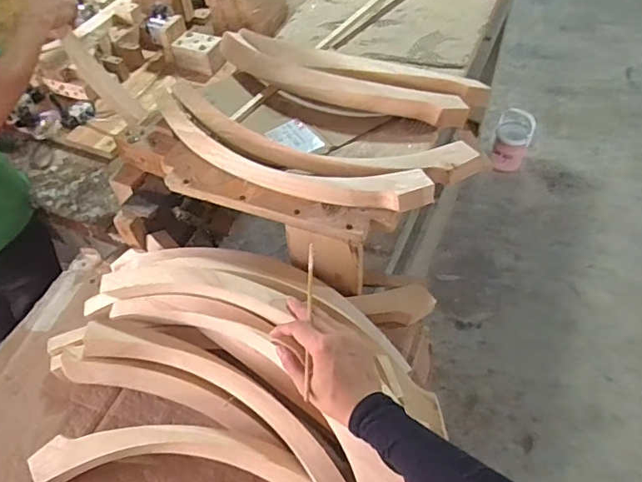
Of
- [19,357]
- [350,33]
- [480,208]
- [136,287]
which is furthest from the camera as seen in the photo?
[480,208]

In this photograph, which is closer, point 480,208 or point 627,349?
point 627,349

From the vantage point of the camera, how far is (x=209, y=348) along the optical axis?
27.91 inches

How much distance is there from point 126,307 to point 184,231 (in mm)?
204

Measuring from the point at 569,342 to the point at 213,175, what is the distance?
1363 millimetres

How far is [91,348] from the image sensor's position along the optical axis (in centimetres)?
69.1

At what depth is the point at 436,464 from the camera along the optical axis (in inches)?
17.86

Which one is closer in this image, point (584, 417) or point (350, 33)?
point (350, 33)

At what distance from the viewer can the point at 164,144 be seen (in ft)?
2.79

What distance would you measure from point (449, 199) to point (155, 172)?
4.062 ft

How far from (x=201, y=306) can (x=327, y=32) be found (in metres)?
0.63

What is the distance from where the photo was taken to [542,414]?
1467 millimetres

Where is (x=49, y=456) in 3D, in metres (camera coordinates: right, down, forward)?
(-0.359, 0.285, 0.652)

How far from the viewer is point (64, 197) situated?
1022 millimetres

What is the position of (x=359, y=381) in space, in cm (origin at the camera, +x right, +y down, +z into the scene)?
(4.0, 14.9, 53.5)

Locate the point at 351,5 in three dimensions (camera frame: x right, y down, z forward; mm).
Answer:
(65, -505, 1091)

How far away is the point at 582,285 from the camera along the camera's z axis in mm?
1750

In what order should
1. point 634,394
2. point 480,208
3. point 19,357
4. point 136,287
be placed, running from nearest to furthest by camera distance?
point 136,287 < point 19,357 < point 634,394 < point 480,208

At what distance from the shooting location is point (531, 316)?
1.70 m

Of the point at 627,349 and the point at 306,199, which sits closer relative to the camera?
the point at 306,199

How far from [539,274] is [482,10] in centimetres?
104.2

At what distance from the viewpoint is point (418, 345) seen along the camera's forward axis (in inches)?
30.72

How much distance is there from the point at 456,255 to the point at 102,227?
1.25 m
